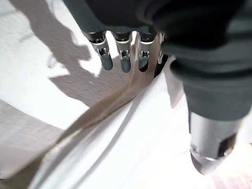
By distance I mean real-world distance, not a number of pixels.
- distance from the point at (86, 10) to the point at (229, 103): 91 millimeters
- the point at (35, 32) → the point at (199, 132) length: 403 millimeters
- lens-to-point at (175, 54) distance: 59 millimeters
- the point at (35, 32) distance from viewpoint: 304 millimeters
- the point at (199, 132) observed depth: 85 millimeters
- camera range to the point at (229, 103): 63 millimeters
